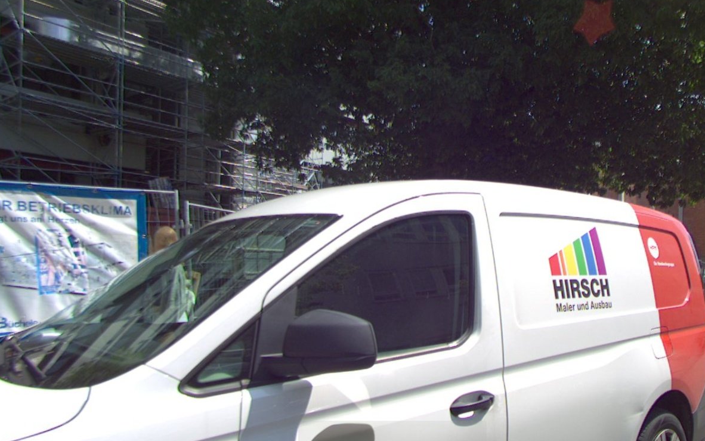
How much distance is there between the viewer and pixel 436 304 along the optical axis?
2.53 m

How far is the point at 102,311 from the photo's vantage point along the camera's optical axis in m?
2.84

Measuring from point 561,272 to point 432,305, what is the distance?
0.63m

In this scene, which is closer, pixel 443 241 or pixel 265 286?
pixel 265 286

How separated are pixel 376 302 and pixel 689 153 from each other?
621 inches

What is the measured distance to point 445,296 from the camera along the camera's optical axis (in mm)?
2534

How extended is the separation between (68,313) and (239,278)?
4.60 ft

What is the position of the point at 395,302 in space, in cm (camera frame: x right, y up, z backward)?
(22, -40, -298)

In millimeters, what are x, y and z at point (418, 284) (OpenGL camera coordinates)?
(245, -227, -2158)

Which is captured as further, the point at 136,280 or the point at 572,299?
the point at 136,280

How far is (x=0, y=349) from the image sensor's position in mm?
2537

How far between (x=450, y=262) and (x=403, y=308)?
1.39ft

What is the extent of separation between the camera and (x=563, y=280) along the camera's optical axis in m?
2.58

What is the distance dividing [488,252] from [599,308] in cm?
76

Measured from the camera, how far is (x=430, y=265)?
8.45 feet

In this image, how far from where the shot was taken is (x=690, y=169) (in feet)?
49.7

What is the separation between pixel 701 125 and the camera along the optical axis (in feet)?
50.4

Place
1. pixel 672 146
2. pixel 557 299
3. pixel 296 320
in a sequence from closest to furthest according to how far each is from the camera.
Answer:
pixel 557 299
pixel 296 320
pixel 672 146

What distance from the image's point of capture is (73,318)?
2774 mm

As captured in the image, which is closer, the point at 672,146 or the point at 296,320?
the point at 296,320

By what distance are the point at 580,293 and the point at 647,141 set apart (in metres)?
13.3

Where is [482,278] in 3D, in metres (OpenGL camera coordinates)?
(0.51, -0.22, -2.29)

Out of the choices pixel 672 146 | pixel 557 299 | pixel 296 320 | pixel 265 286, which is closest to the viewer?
pixel 265 286
